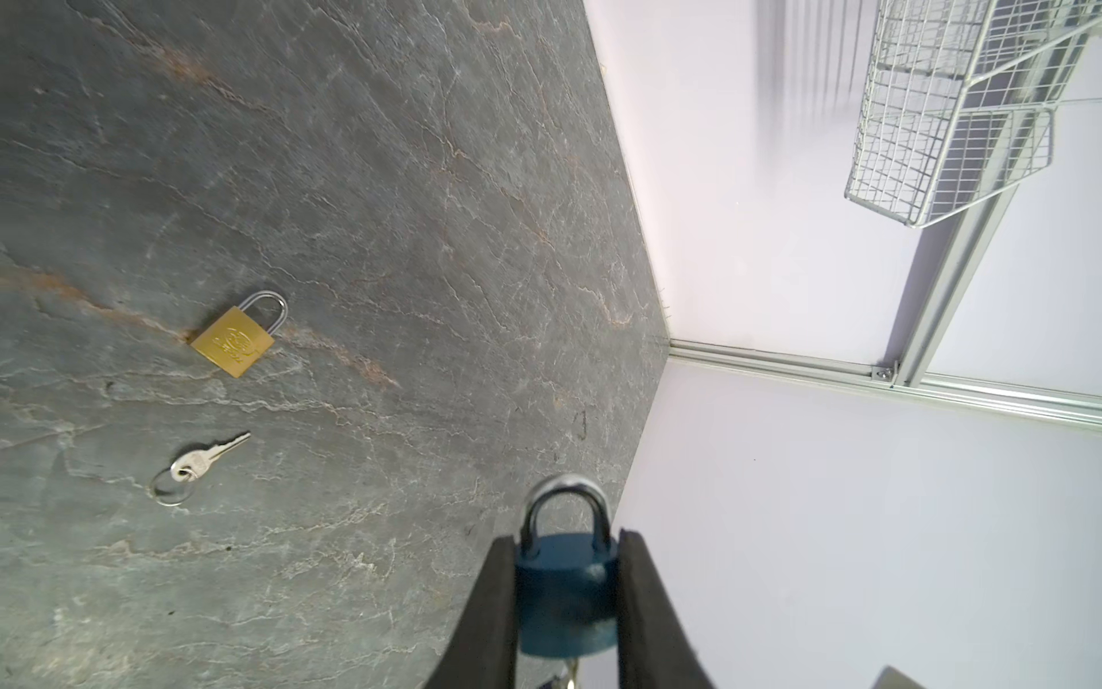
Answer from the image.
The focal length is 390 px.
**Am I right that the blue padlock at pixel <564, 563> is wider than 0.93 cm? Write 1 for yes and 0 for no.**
1

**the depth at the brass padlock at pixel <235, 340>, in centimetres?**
18.8 cm from the camera.

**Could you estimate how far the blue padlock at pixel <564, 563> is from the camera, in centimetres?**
I'd say 8.0 cm.

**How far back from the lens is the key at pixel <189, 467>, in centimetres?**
Roughly 18.6 cm.

